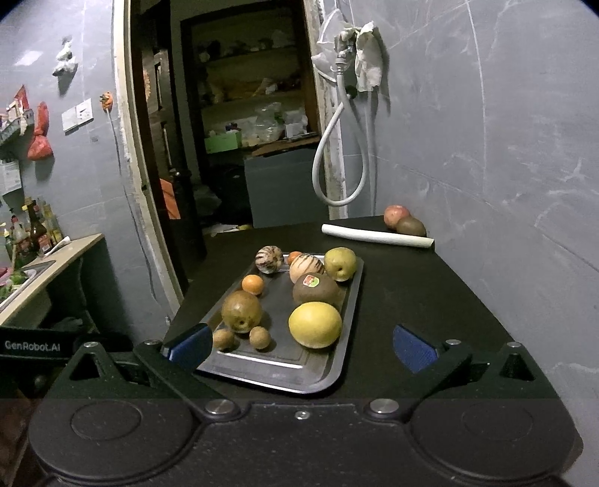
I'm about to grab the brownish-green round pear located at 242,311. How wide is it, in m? My estimate is 0.057 m.
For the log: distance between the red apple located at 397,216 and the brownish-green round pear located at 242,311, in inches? The distance is about 16.6 in.
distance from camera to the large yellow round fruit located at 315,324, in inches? About 12.4 in.
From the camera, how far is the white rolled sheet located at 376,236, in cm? 57.5 cm from the camera.
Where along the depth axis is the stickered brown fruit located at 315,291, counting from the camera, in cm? It's 38.8 cm away.
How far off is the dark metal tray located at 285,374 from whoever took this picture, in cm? Roughly 30.2 cm from the viewpoint.
